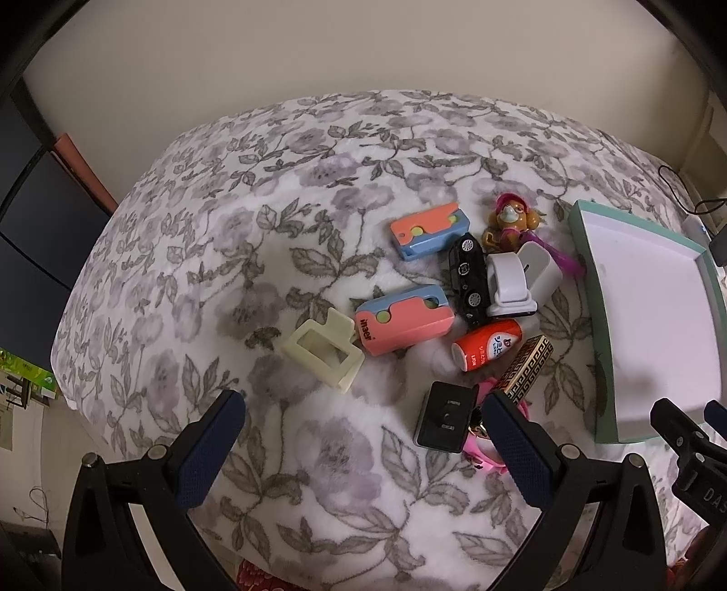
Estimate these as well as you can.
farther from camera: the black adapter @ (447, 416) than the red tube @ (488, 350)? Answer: no
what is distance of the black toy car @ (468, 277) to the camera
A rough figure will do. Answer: That's 19 cm.
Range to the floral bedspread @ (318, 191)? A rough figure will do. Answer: Roughly 29 cm.
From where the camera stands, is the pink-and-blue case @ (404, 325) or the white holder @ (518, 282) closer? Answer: The nearer one is the white holder.
